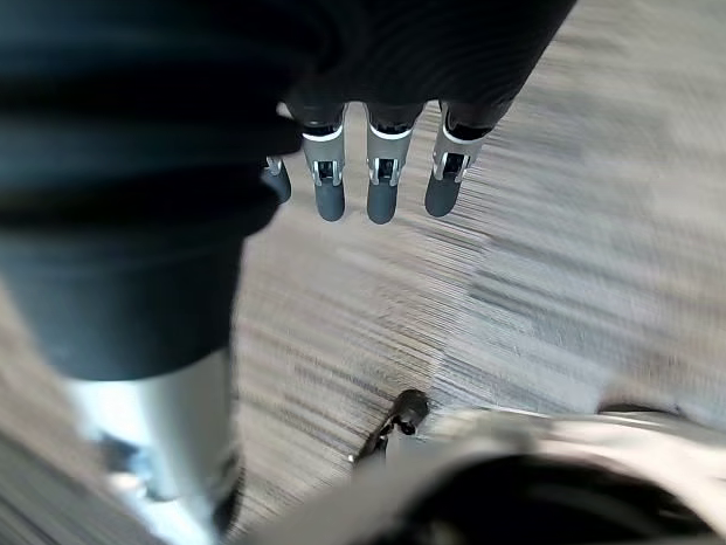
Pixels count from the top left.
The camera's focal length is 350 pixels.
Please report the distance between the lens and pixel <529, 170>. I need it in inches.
~22.1 inches

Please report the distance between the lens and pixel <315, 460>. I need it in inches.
~22.8 inches

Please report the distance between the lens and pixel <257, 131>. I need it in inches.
~2.2 inches

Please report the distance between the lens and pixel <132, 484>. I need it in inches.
~2.5 inches

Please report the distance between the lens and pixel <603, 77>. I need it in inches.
~21.9 inches

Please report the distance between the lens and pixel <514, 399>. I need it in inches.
~20.5 inches

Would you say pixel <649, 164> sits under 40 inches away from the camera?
yes

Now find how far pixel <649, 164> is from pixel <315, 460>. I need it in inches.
~26.9 inches

